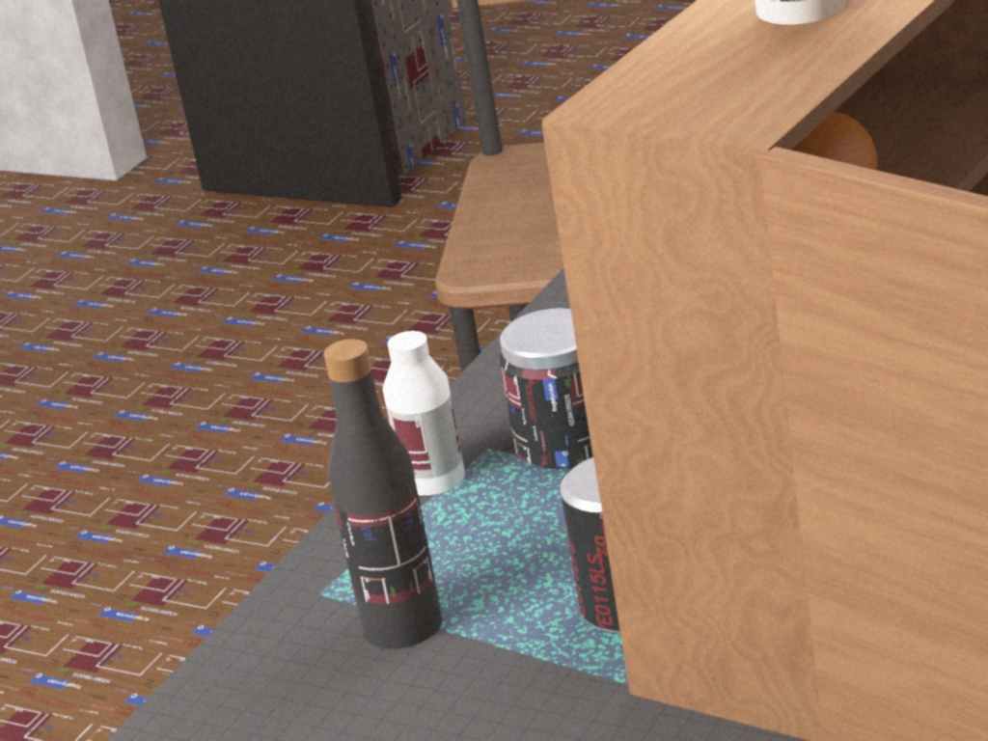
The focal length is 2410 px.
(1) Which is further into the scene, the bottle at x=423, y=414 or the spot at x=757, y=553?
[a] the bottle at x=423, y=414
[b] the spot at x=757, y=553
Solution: [a]
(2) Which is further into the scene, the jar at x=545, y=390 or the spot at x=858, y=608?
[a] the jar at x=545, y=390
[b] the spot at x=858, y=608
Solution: [a]
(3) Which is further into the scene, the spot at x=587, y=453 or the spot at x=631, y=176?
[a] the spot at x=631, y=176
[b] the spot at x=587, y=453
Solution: [b]
